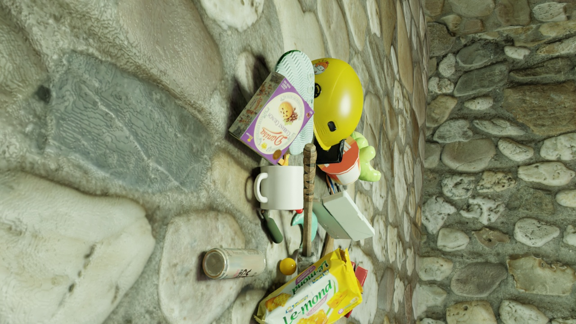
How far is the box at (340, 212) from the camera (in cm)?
109.7
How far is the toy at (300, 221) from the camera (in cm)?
106.9
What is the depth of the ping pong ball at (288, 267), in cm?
96.2
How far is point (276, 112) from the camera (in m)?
0.815
